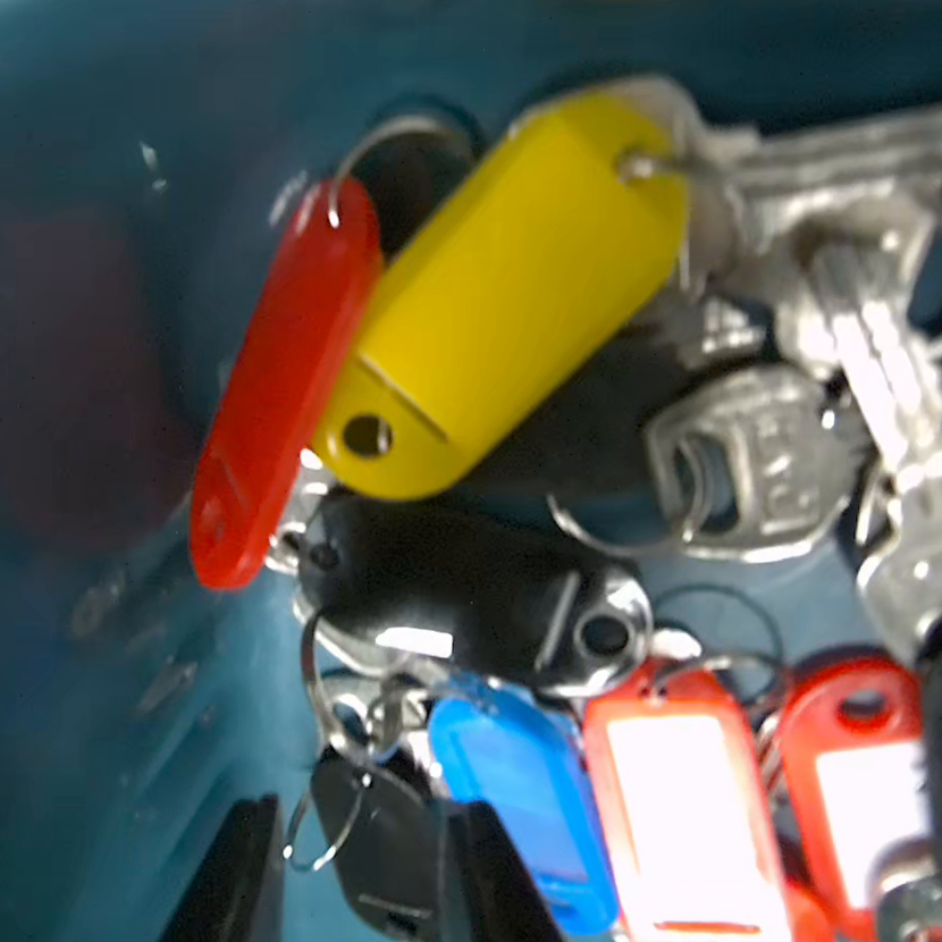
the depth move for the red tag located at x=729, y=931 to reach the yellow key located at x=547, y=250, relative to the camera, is closer
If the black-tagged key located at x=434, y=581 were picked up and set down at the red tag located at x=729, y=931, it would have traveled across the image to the right.
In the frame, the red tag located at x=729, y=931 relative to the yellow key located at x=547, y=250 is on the right.
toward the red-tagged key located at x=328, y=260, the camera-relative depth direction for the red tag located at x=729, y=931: closer
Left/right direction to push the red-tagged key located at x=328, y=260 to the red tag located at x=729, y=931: right.
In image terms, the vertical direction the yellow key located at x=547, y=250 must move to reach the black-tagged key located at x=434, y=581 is down.
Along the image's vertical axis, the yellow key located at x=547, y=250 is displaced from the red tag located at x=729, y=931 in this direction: up.
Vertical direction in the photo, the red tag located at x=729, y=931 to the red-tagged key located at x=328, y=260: up.
